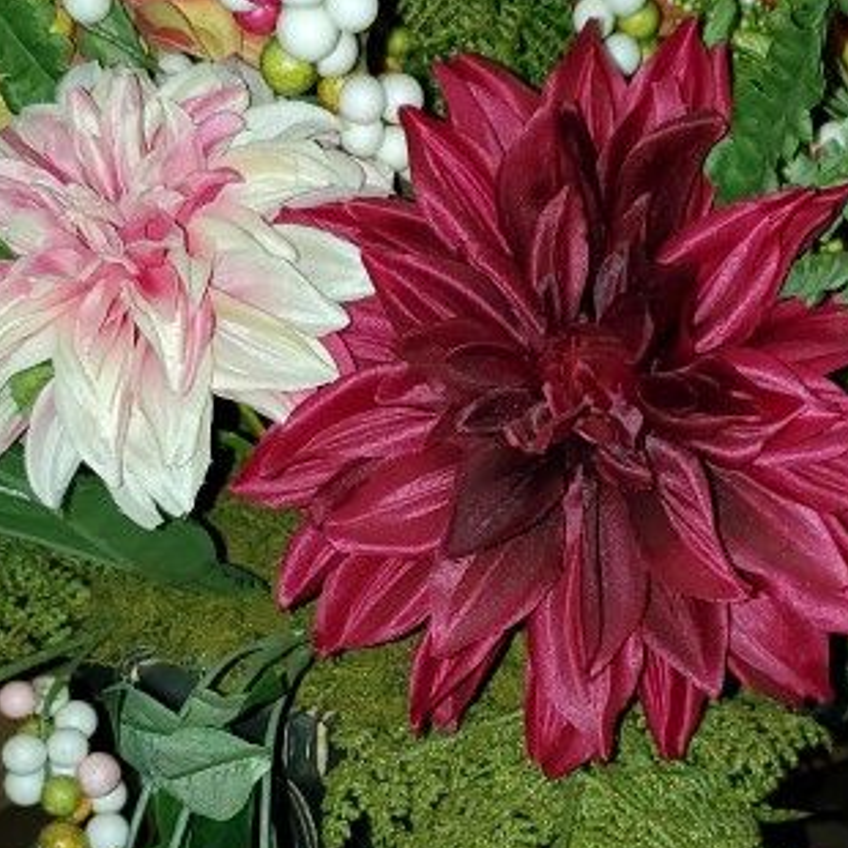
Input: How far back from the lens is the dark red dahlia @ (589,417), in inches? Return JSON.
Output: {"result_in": 27.4}
